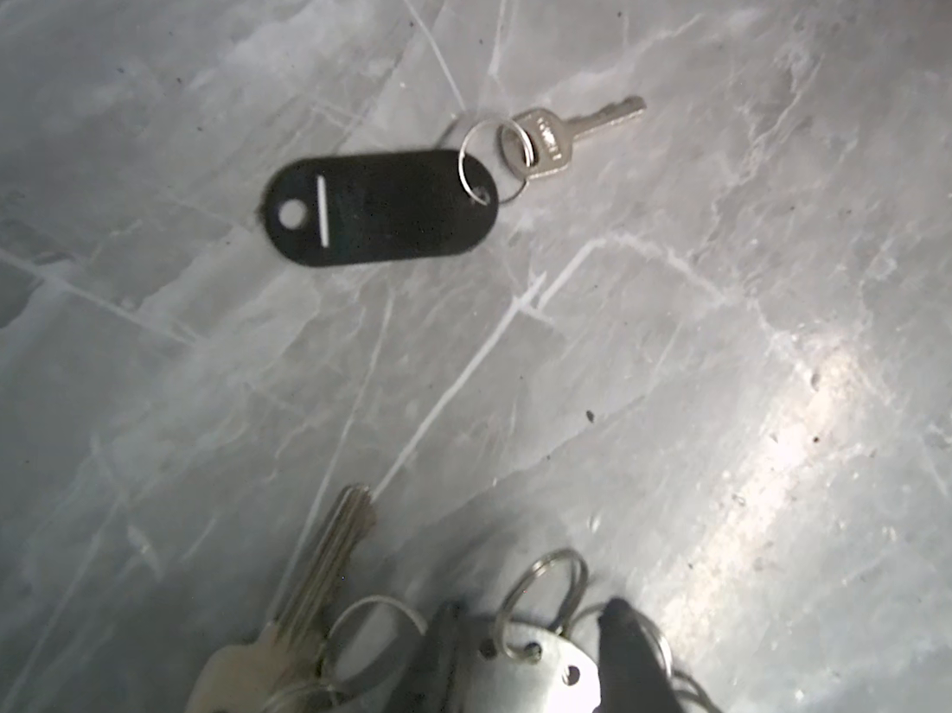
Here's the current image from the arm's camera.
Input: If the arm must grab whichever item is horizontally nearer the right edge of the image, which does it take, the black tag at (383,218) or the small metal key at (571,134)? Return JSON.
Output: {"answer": "the small metal key"}
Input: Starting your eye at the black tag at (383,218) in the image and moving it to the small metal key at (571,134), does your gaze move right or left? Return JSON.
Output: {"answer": "right"}
